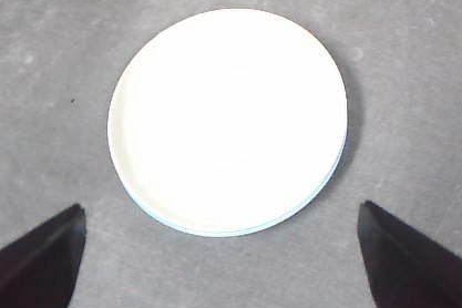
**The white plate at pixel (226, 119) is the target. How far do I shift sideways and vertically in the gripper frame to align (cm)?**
right: 0.4cm / down: 10.6cm

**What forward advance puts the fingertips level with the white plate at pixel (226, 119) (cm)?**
30.5cm

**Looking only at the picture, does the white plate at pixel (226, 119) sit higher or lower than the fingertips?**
higher

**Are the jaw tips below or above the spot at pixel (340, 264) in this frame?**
above

